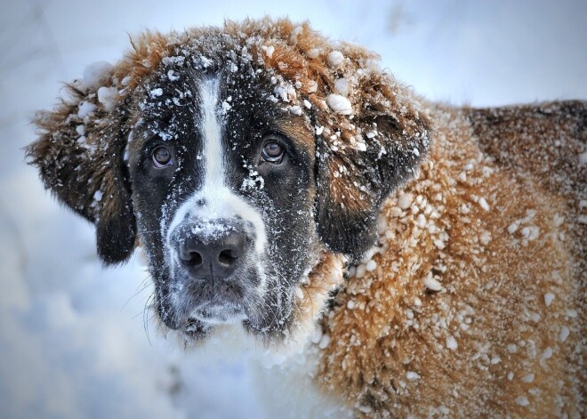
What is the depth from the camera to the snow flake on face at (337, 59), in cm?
221.7
